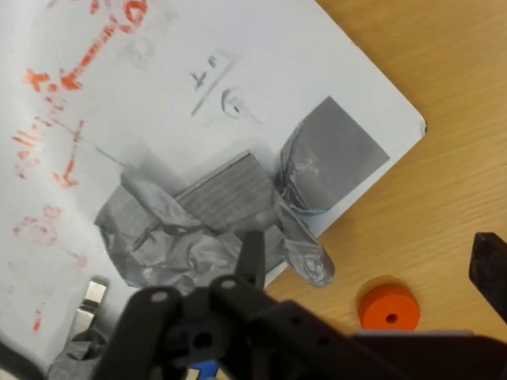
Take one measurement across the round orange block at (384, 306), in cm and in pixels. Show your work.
True size ≈ 3.6 cm
Edges: (359, 306), (419, 308)
Size in pixels = √((419 − 359)² + (308 − 306)²) = 60 px
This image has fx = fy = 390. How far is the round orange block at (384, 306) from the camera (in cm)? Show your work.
Depth = focal length × true size / size in pixels = 390 × 3.6 / 60 = 23.4 cm
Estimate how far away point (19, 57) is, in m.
0.178
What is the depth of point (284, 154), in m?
0.202
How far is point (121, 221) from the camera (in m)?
0.203
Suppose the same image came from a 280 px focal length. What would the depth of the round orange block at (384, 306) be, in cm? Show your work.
Depth = focal length × true size / size in pixels = 280 × 3.6 / 60 = 16.8 cm
